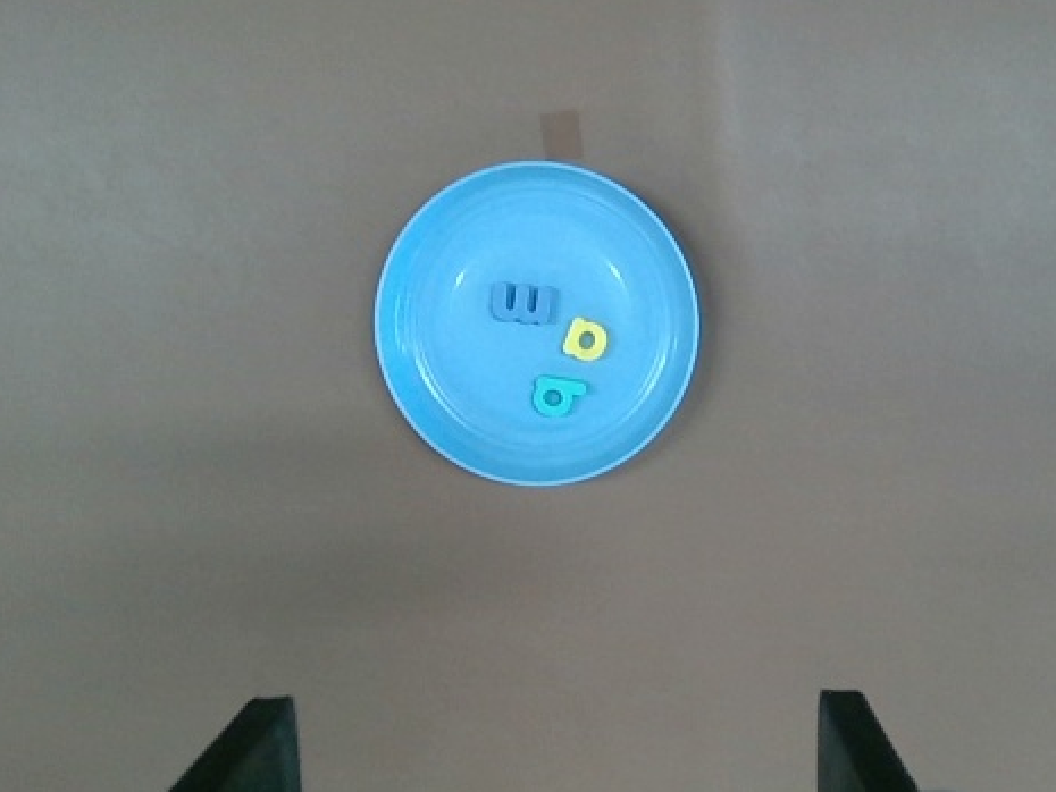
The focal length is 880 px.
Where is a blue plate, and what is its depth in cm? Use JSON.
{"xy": [537, 323], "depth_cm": 55.2}
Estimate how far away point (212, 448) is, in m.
0.569
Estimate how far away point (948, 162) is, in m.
0.546
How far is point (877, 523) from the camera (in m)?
0.572
